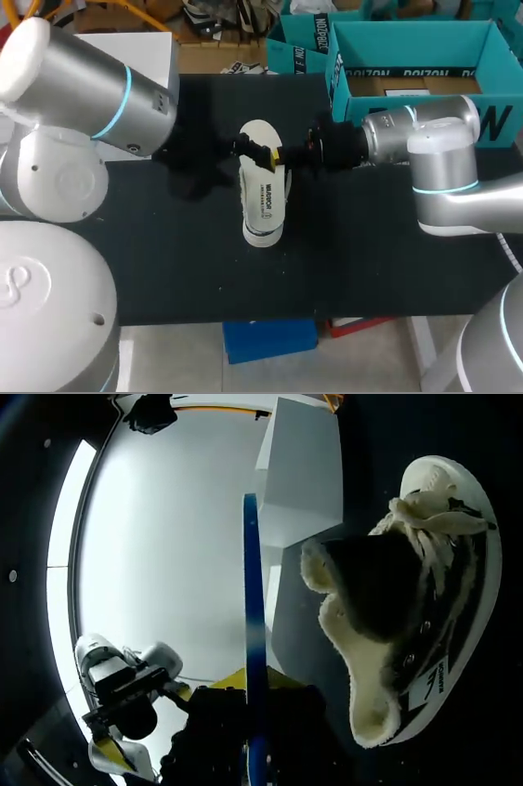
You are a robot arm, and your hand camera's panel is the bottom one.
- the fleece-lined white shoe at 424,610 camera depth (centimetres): 6.9
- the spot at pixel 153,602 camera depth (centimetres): 143.2
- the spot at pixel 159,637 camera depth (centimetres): 146.4
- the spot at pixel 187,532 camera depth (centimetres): 141.1
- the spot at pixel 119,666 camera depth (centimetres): 19.2
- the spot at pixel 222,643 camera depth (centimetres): 154.9
